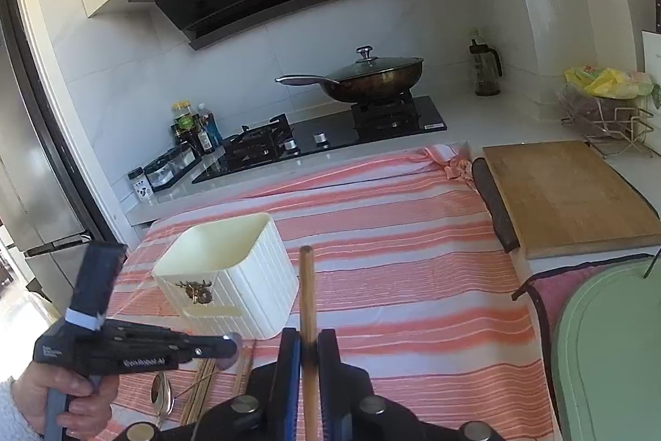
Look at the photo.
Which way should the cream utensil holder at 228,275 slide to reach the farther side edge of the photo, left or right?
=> Right
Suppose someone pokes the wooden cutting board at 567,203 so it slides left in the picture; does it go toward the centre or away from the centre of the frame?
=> Toward the centre
